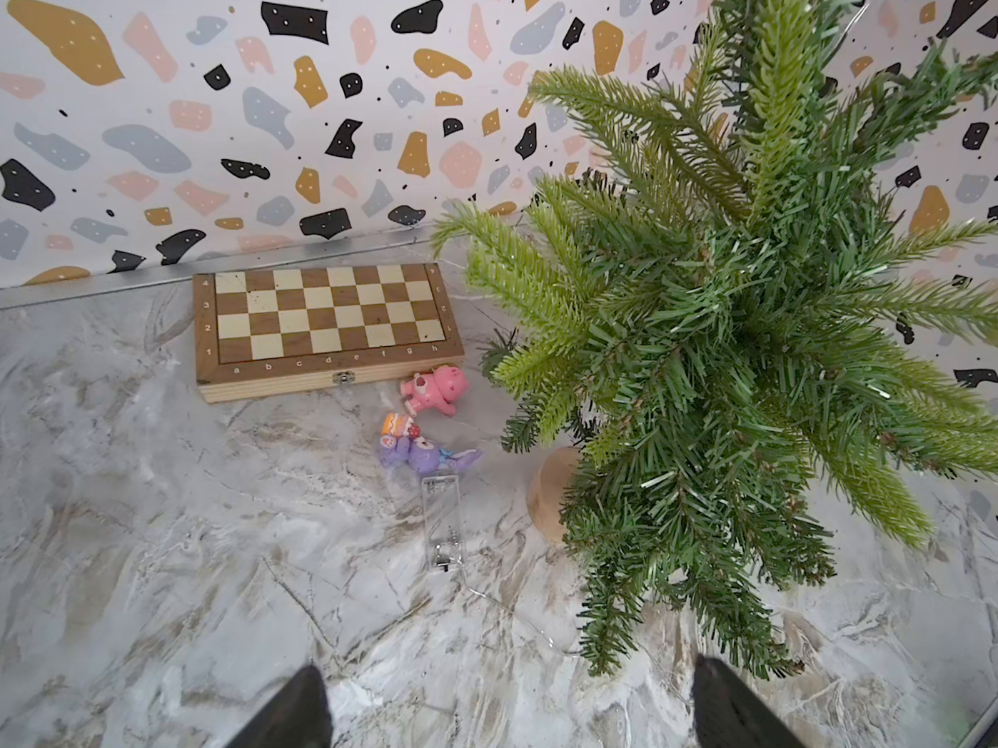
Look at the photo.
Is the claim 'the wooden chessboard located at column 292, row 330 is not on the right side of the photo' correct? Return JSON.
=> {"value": "yes"}
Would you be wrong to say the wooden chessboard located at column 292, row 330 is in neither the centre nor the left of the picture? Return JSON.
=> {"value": "yes"}
